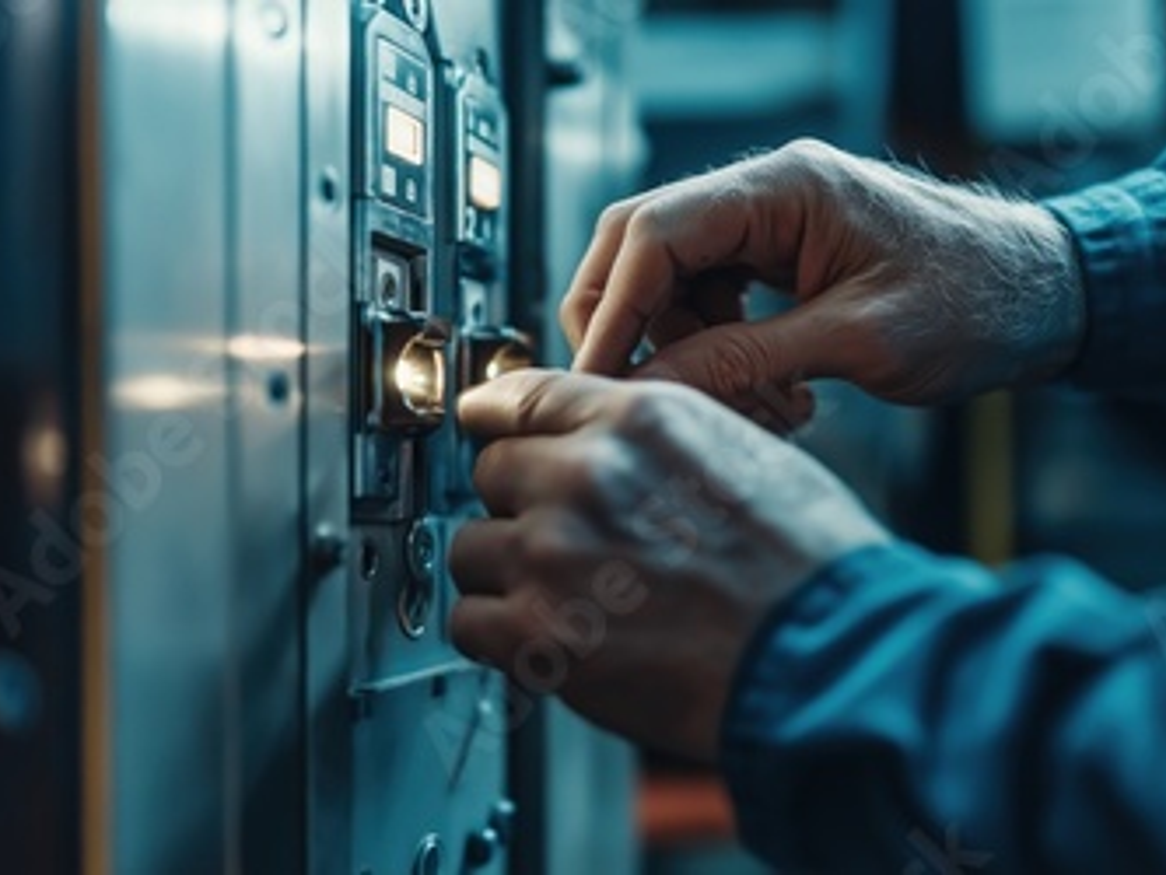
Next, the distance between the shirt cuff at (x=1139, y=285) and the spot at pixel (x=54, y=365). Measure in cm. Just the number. 43.7
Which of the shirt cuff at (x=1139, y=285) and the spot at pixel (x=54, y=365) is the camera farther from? shirt cuff at (x=1139, y=285)
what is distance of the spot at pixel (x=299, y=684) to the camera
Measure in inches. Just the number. 32.2
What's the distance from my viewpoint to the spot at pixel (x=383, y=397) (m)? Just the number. 0.859
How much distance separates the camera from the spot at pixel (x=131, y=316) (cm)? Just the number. 73.6
